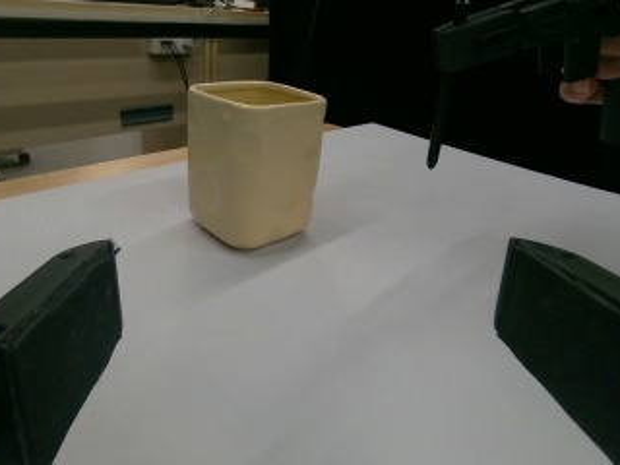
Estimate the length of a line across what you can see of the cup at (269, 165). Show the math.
True size ≈ 9.7 cm
Opposite edges: (188, 165), (318, 165)
Size in the image = 318 - 188 = 130 px
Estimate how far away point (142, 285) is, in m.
0.273
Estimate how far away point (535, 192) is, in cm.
47.0
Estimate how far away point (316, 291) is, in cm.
28.1
